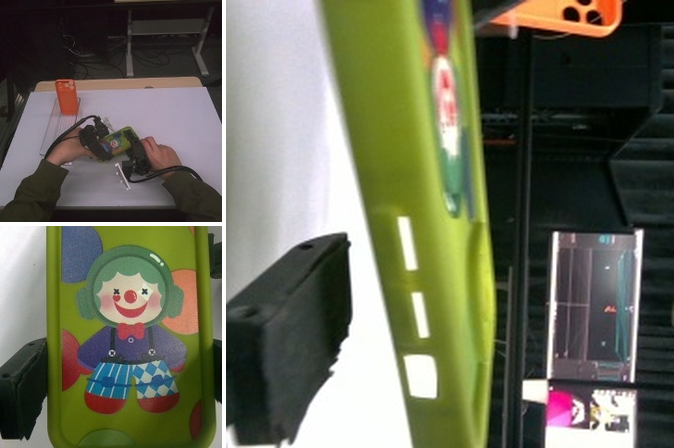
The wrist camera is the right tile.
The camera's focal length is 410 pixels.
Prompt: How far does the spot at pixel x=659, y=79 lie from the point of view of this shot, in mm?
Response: 1153 millimetres

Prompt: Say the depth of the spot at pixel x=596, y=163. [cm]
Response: 154.4 centimetres

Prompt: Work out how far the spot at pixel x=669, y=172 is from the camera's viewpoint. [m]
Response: 1.718 metres

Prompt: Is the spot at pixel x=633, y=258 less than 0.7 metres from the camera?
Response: nope

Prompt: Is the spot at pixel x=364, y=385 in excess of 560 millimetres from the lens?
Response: nope

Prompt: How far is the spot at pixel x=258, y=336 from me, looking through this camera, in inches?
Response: 2.5 inches

